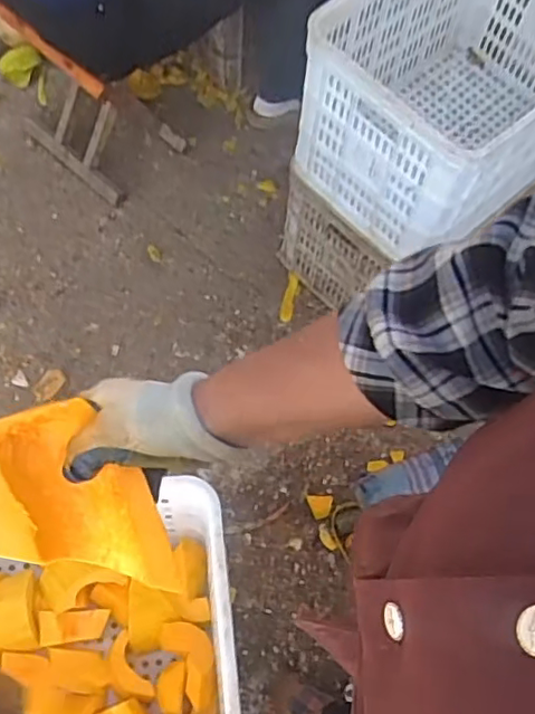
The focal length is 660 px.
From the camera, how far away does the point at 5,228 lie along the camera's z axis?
1635mm

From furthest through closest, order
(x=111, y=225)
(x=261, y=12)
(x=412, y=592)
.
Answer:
(x=111, y=225), (x=261, y=12), (x=412, y=592)

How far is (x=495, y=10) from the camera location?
1382 mm

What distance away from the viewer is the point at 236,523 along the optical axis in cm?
136.9

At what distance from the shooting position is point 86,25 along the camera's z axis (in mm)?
1352

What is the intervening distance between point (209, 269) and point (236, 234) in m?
0.12

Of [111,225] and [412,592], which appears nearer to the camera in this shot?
[412,592]

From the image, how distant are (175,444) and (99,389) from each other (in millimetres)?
80

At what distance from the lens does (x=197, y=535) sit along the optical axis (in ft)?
3.04

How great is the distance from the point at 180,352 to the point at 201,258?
251 millimetres

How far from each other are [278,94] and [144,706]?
1.40 m

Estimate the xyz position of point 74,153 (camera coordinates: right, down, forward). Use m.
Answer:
(-0.467, -0.457, 1.713)

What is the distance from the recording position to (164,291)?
1.60 meters

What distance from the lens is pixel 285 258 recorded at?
1.63m

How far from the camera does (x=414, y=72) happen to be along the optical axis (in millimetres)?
1425

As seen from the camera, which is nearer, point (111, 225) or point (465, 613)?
point (465, 613)

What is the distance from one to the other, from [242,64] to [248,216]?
321mm

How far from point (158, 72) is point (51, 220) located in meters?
0.49

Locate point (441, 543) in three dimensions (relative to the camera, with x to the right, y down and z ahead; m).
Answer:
(0.078, 0.086, 0.286)

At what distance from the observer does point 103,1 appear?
1.34 meters

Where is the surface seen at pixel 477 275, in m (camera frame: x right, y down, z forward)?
(0.114, -0.038, 0.376)

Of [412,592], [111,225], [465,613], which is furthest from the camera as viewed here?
[111,225]
